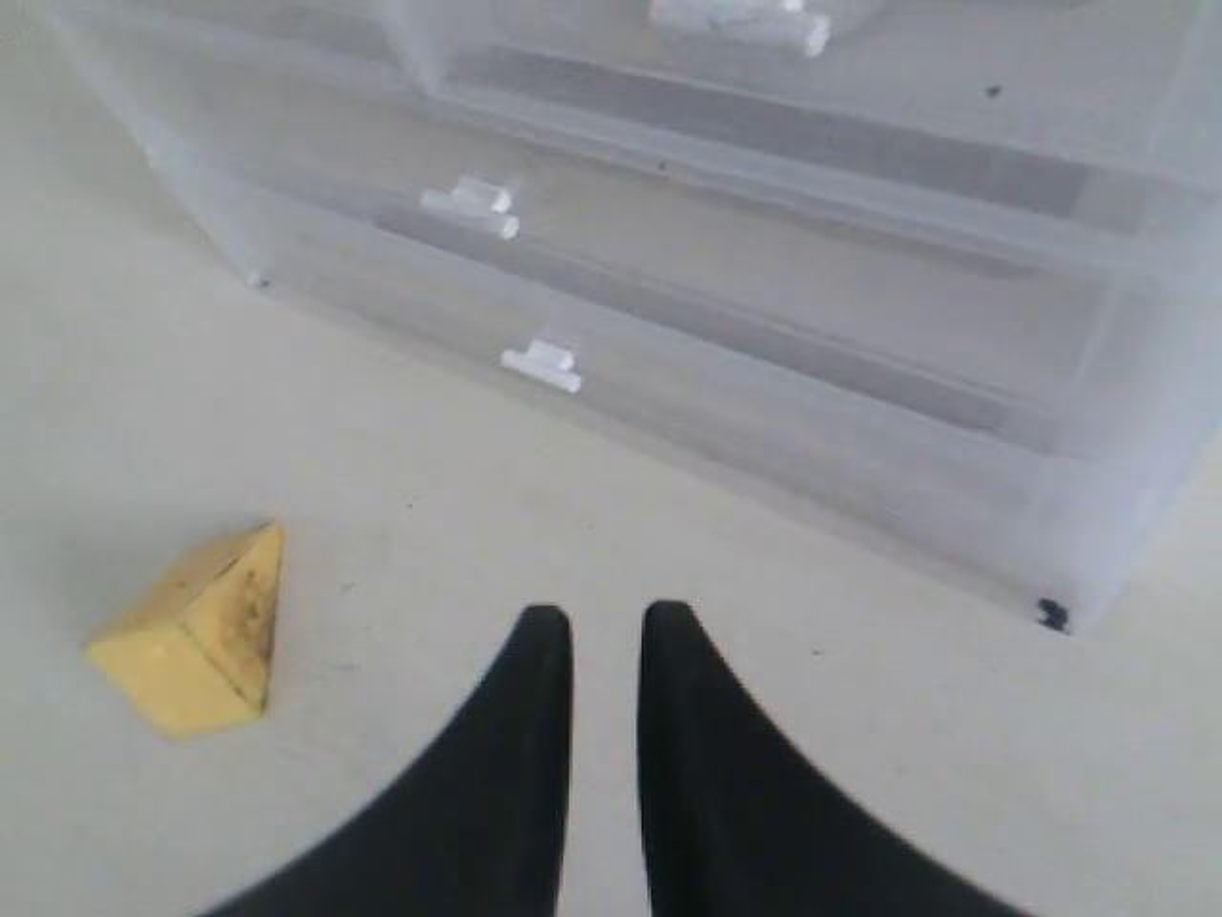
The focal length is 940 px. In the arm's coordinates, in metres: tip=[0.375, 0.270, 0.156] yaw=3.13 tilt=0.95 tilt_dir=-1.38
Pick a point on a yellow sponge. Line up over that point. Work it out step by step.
Yellow sponge: at (188, 654)
Spot straight below the gripper: (750, 851)
Offset right in the image ≈ -0.157 m
Offset up in the image ≈ 0.052 m
Image right, in the arm's axes = (cos(yaw), sin(yaw)) = (cos(3.13), sin(3.13)) = (-1.000, 0.012)
Image up, in the arm's axes = (-sin(yaw), cos(yaw)) = (-0.012, -1.000)
Move = offset right · image right + offset up · image up = -0.157 · (-1.000, 0.012) + 0.052 · (-0.012, -1.000) = (0.156, -0.054) m
Target = tip + move = (0.375, 0.270) + (0.156, -0.054) = (0.531, 0.216) m
Distance to move = √(0.156² + (-0.054)²) = 0.165 m
Lined up to begin with (within 0.02 m)? 0.165 ≥ 0.02, so no
